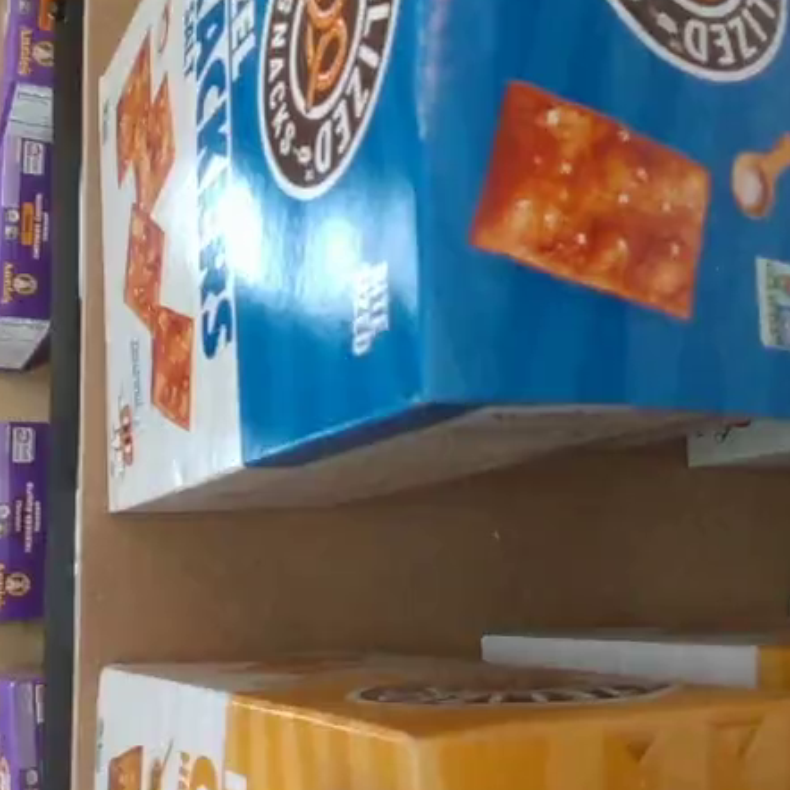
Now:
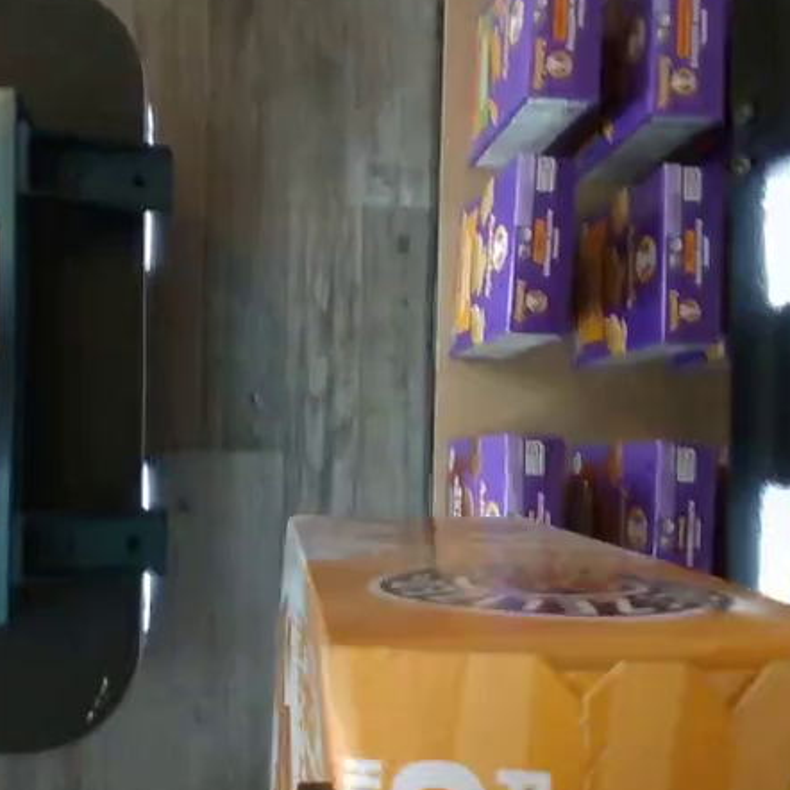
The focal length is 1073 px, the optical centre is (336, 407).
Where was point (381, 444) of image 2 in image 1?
out of view
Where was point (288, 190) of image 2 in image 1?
out of view
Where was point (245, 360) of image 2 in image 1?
out of view
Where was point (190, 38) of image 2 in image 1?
out of view
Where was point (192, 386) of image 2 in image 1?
out of view
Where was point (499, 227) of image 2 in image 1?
out of view
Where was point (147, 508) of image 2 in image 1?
out of view
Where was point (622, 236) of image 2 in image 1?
hidden
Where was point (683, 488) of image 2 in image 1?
hidden
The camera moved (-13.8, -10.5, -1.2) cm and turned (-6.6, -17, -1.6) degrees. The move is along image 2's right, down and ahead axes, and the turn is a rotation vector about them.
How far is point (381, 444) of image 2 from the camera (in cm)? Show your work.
In image 1: out of view, so can't triangulate
Depth ≈ 106.9 cm
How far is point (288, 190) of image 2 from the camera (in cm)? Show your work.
In image 1: out of view, so can't triangulate
Depth ≈ 107.3 cm
